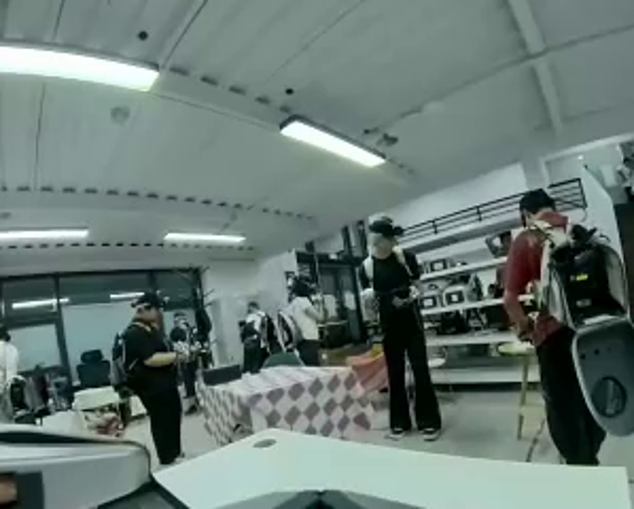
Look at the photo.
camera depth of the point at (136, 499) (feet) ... 1.3
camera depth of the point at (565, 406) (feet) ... 3.4
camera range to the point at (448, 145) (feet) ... 11.7
